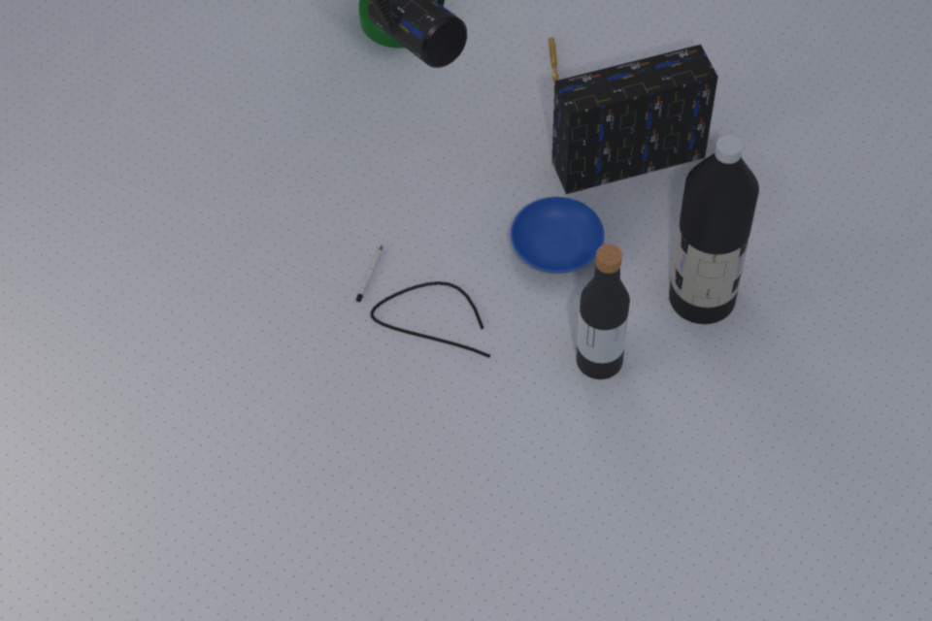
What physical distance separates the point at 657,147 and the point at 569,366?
34.4cm

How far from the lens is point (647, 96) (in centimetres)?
210.1

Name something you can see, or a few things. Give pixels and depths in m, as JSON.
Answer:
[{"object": "bottle", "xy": [713, 234], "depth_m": 1.939}]

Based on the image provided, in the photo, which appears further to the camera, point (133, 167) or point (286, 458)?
point (133, 167)

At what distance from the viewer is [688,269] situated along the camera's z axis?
6.619ft

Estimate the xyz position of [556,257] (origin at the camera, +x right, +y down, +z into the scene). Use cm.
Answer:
(12.1, -7.0, 215.9)

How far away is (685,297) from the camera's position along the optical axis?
206.6cm

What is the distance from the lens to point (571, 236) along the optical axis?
7.146 feet

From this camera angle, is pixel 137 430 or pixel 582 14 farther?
pixel 582 14

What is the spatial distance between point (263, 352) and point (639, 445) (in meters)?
0.496

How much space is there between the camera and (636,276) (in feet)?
7.037

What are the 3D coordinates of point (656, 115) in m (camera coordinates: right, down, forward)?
(0.252, -0.257, 2.140)

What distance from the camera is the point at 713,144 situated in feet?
7.436

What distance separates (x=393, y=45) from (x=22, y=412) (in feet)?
2.493

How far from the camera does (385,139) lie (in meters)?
2.284

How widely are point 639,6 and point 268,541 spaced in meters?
1.002

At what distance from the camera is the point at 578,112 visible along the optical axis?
6.835 ft

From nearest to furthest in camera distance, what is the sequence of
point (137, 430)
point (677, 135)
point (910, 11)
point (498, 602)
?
point (498, 602) → point (137, 430) → point (677, 135) → point (910, 11)
